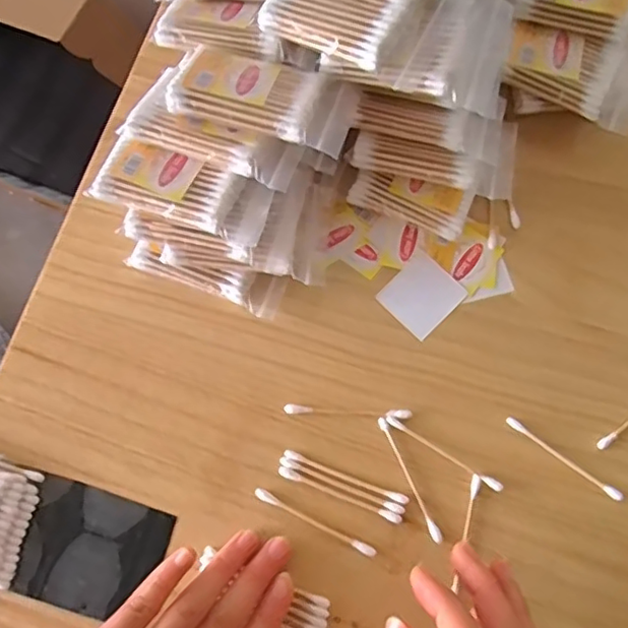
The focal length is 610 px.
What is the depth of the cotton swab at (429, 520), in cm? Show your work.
Edges: (384, 415), (442, 540)
Actual size ≈ 7.6 cm
Size in the image = √((442 − 384)² + (540 − 415)²) = 138 px
Depth = focal length × actual size ÷ size in the image = 610 × 7.6 ÷ 138 = 33.6 cm
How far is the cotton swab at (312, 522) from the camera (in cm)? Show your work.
Edges: (254, 491), (376, 555)
Actual size ≈ 7.4 cm
Size in the image = √((376 − 254)² + (555 − 491)²) = 138 px
Depth = focal length × actual size ÷ size in the image = 610 × 7.4 ÷ 138 = 32.7 cm
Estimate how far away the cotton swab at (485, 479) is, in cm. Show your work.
Edges: (386, 413), (503, 487)
Actual size ≈ 7.7 cm
Size in the image = √((503 − 386)² + (487 − 413)²) = 138 px
Depth = focal length × actual size ÷ size in the image = 610 × 7.7 ÷ 138 = 34.0 cm
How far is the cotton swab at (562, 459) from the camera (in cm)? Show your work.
Edges: (505, 419), (622, 500)
Actual size ≈ 7.9 cm
Size in the image = √((622 − 505)² + (500 − 419)²) = 142 px
Depth = focal length × actual size ÷ size in the image = 610 × 7.9 ÷ 142 = 33.9 cm
